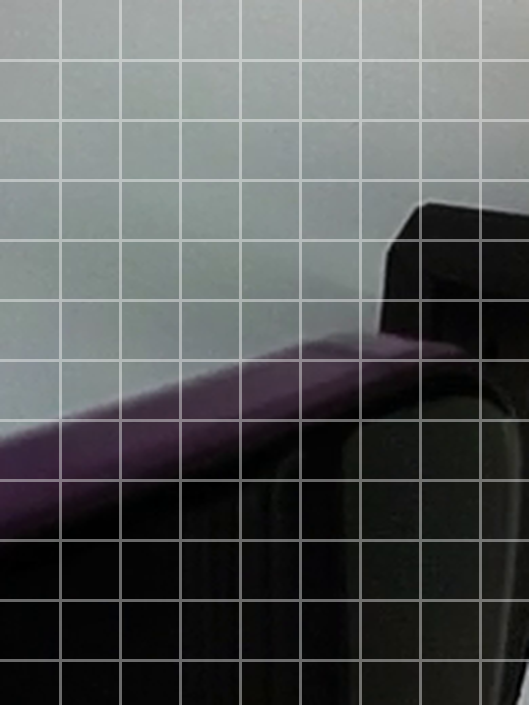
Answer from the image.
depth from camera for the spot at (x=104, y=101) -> 40.2 centimetres.
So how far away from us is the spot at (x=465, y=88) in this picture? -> 31.2 centimetres.
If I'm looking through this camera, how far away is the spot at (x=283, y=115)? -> 35.3 centimetres.
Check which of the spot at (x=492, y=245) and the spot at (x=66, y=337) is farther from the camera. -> The spot at (x=66, y=337).
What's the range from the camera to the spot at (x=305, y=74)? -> 34.6 centimetres.
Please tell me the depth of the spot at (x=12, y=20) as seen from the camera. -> 43.5 centimetres.
